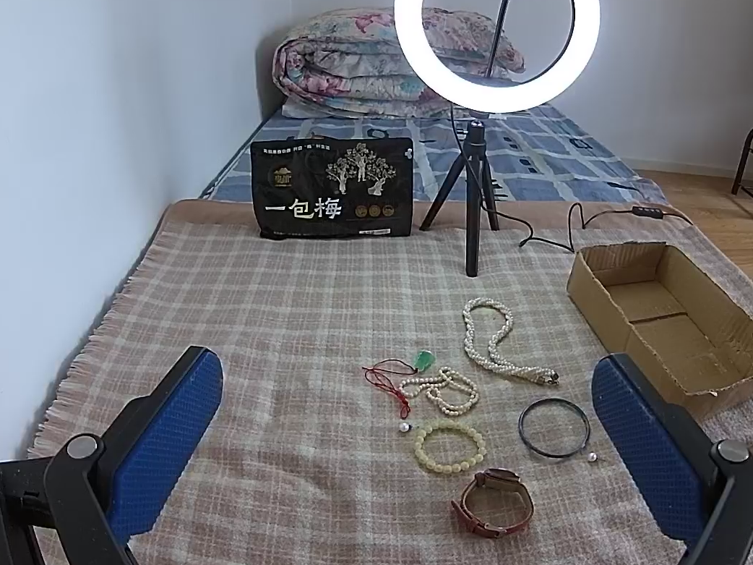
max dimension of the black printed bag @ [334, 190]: 23.3 cm
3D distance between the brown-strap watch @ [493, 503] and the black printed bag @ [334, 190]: 45.7 cm
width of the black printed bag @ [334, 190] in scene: 14.5 cm
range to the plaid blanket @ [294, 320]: 48.8 cm
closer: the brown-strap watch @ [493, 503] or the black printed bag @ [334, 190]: the brown-strap watch
